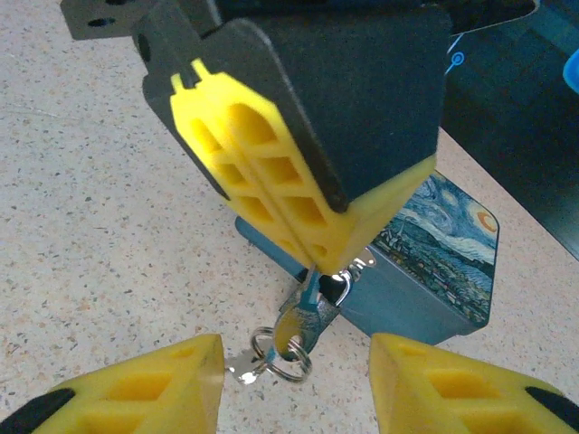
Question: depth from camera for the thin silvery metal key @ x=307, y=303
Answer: 98mm

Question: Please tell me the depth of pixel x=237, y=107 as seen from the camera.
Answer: 67mm

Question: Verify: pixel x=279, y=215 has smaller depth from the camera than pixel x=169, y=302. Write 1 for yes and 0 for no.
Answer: 1

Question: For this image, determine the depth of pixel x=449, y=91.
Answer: 538mm

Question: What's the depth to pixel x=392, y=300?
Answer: 228mm

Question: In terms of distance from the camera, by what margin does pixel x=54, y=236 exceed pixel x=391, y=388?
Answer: 138mm

